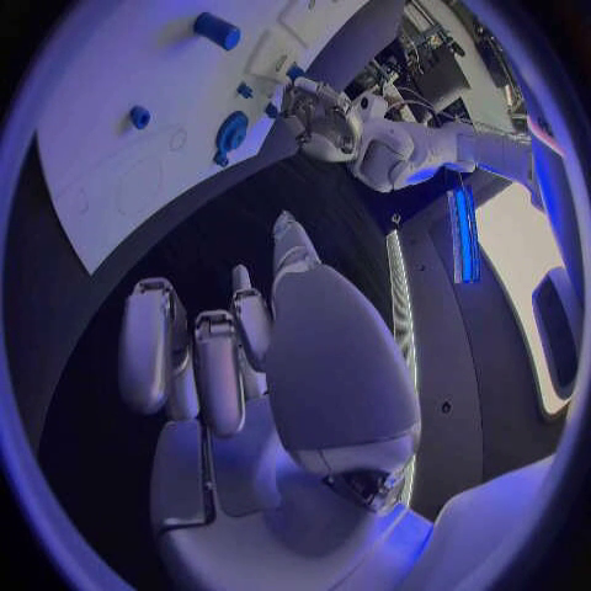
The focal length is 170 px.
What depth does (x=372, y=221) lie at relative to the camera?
2.507 metres

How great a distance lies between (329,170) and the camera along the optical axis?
2040 millimetres

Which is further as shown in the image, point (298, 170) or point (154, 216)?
point (298, 170)

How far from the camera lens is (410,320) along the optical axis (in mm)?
1505

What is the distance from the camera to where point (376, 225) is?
8.386ft

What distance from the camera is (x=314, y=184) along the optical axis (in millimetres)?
1610

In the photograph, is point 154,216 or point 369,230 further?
point 369,230

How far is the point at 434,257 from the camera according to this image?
1614mm

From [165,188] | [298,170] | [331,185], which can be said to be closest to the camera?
[165,188]

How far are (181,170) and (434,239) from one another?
267.2cm

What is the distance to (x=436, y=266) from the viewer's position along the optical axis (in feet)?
5.006

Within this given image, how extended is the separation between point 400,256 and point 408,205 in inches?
35.88

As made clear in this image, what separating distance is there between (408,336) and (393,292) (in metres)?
0.625

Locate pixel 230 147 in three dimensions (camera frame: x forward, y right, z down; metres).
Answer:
(0.212, -0.095, -0.187)

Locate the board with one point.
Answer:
(111, 161)

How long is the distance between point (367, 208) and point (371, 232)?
535 mm

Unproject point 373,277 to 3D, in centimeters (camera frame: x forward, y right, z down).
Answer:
(180.5, 96.8, -16.9)

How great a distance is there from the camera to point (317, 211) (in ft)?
4.808
